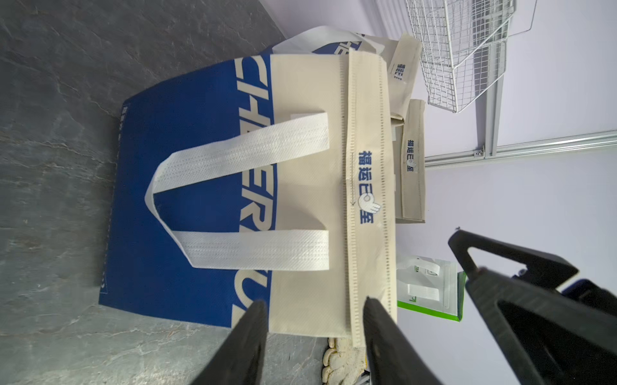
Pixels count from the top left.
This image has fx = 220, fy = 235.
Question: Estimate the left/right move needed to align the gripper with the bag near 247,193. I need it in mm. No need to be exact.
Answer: 46 millimetres to the left.

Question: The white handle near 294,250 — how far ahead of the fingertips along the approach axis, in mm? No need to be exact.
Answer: 46 millimetres.

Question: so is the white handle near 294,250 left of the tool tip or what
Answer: Yes.

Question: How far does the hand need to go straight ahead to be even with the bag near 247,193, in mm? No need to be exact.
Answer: 78 millimetres.

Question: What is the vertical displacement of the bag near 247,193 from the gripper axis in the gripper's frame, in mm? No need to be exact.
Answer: 14 millimetres up.

